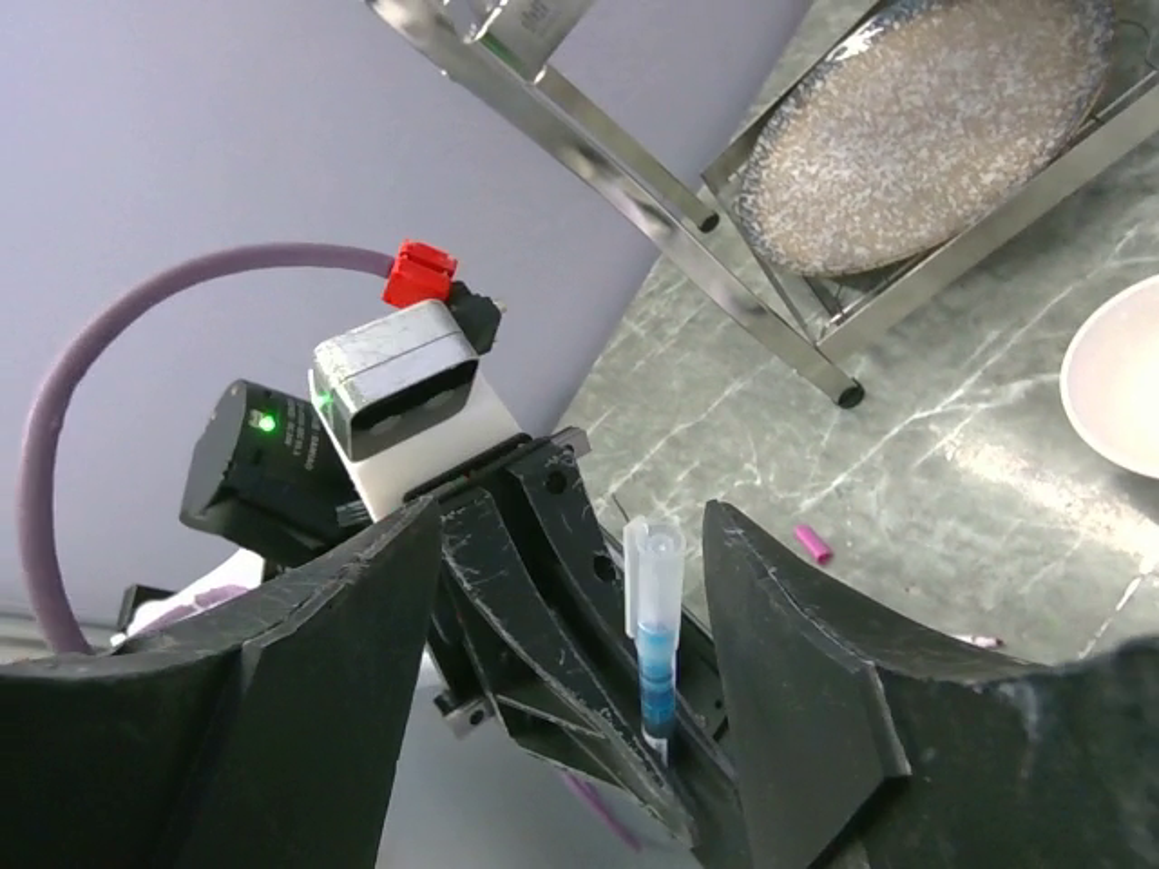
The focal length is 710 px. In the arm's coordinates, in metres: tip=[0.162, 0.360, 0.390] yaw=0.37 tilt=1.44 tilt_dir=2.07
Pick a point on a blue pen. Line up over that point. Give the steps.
Blue pen: pixel (654, 544)
Where the gripper would land: (1069, 708)
Offset right in the picture ≈ 0.003 m
Offset up in the picture ≈ 0.000 m
Picture right, in the arm's axes = (cos(yaw), sin(yaw)) = (cos(0.37), sin(0.37)) = (0.932, 0.362)
Picture up, in the arm's axes = (-sin(yaw), cos(yaw)) = (-0.362, 0.932)
Move = offset right * picture right + offset up * picture up = 0.003 * (0.932, 0.362) + 0.000 * (-0.362, 0.932) = (0.003, 0.001) m
Target = tip + move = (0.162, 0.360) + (0.003, 0.001) = (0.165, 0.361) m
Distance to move = sqrt(0.003^2 + 0.001^2) = 0.003 m
Lined up already (within 0.02 m)? 0.003 < 0.02, so yes
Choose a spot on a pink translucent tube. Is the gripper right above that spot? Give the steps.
Pink translucent tube: pixel (806, 534)
Where the gripper would land: (1069, 708)
Offset right in the picture ≈ -0.133 m
Offset up in the picture ≈ 0.132 m
Picture right, in the arm's axes = (cos(yaw), sin(yaw)) = (cos(0.37), sin(0.37)) = (0.932, 0.362)
Picture up, in the arm's axes = (-sin(yaw), cos(yaw)) = (-0.362, 0.932)
Move = offset right * picture right + offset up * picture up = -0.133 * (0.932, 0.362) + 0.132 * (-0.362, 0.932) = (-0.172, 0.075) m
Target = tip + move = (0.162, 0.360) + (-0.172, 0.075) = (-0.010, 0.435) m
Distance to move = sqrt((-0.172)^2 + 0.075^2) = 0.188 m
Lined up (within 0.02 m)? 0.188 >= 0.02, so no
